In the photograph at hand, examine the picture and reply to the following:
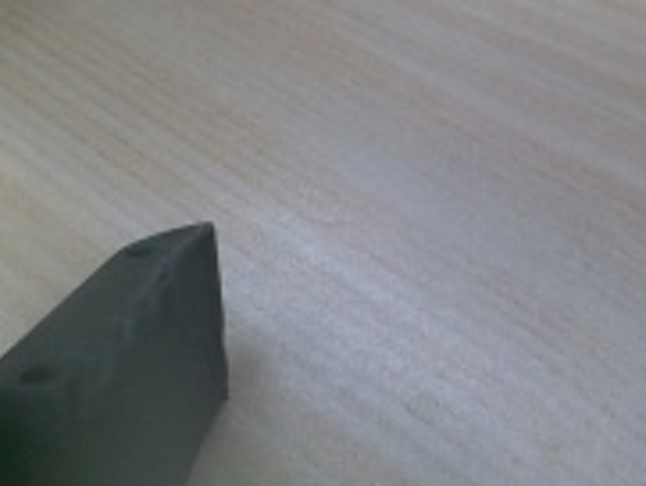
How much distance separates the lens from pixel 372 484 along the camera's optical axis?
10.6 centimetres

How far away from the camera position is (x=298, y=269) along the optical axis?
125 millimetres

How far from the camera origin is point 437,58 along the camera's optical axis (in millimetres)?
145

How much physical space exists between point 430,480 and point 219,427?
0.030 metres

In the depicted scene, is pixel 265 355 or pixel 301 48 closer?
pixel 265 355

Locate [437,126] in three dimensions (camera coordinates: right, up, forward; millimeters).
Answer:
(20, 20, 135)

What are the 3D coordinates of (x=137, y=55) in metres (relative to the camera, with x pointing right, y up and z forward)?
(-0.034, 0.035, 0.152)

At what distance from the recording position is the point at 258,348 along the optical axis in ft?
0.387

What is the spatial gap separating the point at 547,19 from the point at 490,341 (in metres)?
0.070

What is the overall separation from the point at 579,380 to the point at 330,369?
37mm

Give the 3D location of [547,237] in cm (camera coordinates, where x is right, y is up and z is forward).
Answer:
(3.7, 0.1, 12.4)

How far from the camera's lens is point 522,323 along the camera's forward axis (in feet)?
0.382

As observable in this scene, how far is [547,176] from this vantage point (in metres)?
0.129

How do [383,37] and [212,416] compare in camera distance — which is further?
[383,37]

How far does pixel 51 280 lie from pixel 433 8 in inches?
3.37

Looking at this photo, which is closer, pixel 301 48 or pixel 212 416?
pixel 212 416

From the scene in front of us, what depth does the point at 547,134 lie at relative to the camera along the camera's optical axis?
0.440ft

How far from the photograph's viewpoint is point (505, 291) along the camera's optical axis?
120 mm

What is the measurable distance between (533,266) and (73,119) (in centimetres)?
8.5

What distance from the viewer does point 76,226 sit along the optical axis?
0.133 m
